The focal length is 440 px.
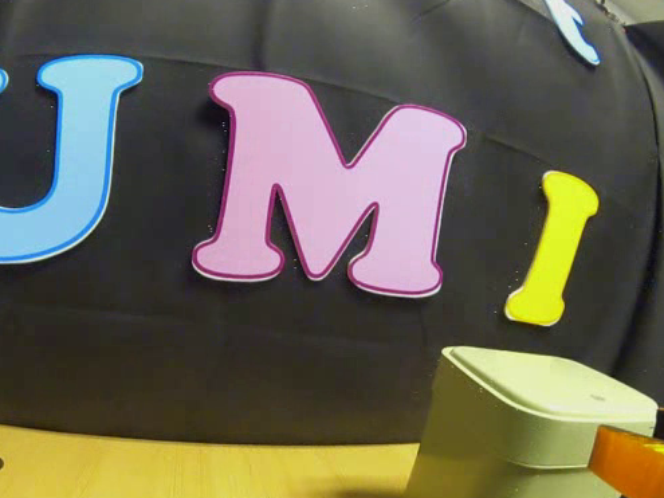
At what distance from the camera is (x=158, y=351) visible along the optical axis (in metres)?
0.531

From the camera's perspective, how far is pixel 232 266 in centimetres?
54.2

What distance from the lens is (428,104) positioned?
1.977ft

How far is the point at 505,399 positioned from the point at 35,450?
2.062 feet

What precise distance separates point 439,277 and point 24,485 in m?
0.681

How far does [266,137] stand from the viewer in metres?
0.535

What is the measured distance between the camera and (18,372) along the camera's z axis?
1.520 ft

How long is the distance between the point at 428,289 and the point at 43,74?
0.617 m

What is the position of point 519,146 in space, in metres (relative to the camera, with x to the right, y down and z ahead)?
(0.325, -0.206, 0.659)

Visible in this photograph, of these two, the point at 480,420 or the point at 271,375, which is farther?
the point at 271,375

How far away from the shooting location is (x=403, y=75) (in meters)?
0.588

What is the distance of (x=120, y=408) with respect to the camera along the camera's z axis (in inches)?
20.87

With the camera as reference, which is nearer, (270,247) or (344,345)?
(270,247)

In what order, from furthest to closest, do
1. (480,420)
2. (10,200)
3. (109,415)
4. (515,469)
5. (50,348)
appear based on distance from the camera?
(109,415)
(50,348)
(10,200)
(480,420)
(515,469)

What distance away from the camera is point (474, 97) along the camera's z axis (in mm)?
627

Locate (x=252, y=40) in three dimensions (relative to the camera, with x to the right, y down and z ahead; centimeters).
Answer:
(-7.5, -32.3, 51.7)

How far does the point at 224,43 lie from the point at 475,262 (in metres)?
0.494

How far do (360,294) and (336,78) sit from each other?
0.342 metres

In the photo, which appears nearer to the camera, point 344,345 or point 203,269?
point 203,269

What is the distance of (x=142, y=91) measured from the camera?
1.559ft

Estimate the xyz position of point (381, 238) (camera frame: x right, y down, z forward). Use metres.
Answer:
(0.069, -0.019, 0.599)

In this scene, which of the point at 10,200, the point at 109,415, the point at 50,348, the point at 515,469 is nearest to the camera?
the point at 515,469

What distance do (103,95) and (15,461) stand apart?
593mm
